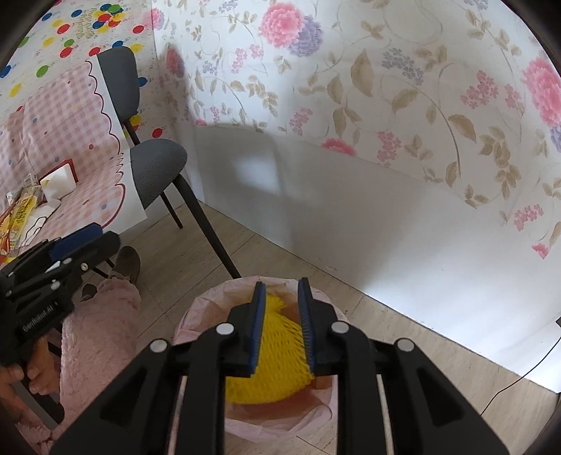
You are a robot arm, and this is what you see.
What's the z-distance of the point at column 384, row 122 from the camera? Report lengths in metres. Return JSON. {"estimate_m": 0.299}
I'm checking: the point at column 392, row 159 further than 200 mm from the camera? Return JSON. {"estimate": true}
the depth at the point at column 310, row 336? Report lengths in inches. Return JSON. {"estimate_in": 3.1}
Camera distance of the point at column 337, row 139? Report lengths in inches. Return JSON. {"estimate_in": 15.0}
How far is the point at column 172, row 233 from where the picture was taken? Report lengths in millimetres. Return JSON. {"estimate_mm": 871}
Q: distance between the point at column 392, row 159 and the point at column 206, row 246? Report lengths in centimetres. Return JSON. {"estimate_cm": 70.1}
